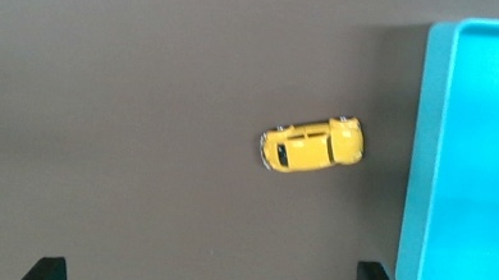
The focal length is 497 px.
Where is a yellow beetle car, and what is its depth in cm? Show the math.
Position in the image: (312, 147)
Edges: (262, 154), (364, 137)
Apparent size = √((364 − 262)² + (154 − 137)²) = 103 px
Physical size ≈ 10.9 cm
Distance from the camera = focal length × physical size / apparent size = 497 × 10.9 / 103 = 52.6 cm
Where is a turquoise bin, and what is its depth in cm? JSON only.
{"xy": [425, 168], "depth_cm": 46.6}
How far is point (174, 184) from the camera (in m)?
0.56
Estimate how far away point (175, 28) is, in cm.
52.7
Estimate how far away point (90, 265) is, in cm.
58.9
